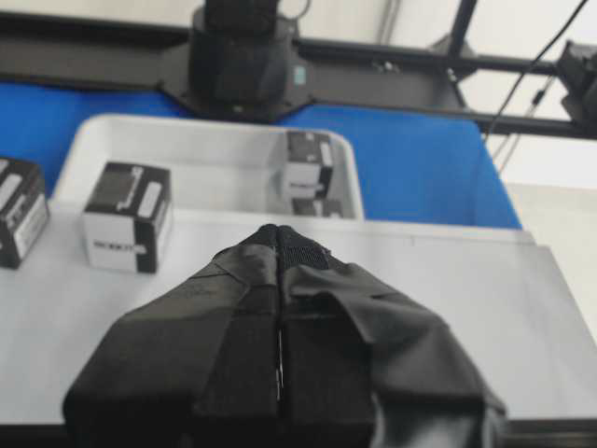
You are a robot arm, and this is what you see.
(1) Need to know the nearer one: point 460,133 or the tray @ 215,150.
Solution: I'd say the tray @ 215,150.
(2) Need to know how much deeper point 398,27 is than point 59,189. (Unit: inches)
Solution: 35.4 inches farther.
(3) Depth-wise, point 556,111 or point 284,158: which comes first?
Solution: Point 284,158.
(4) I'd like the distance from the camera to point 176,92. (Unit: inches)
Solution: The depth is 28.4 inches.
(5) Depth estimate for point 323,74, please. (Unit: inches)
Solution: 32.6 inches, roughly.
